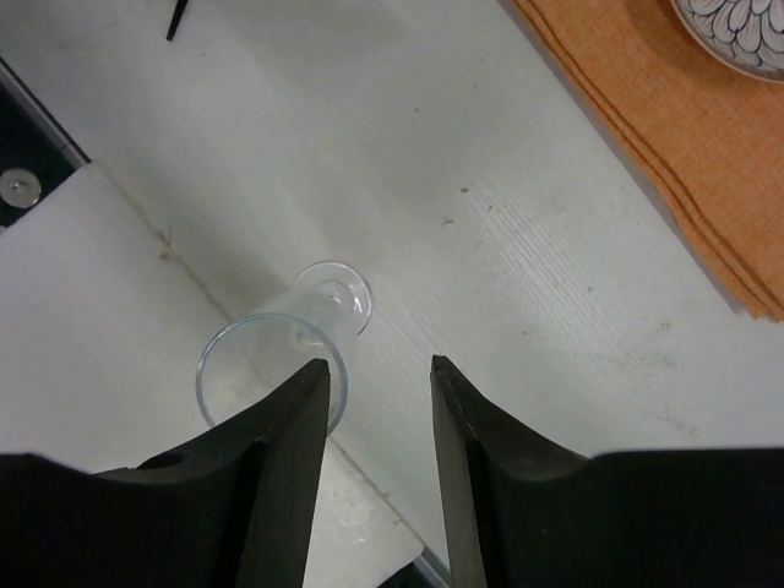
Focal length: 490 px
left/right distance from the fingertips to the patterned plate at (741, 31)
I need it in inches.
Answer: Right by 10.4 in
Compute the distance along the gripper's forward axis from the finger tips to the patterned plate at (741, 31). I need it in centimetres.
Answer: 29.8 cm
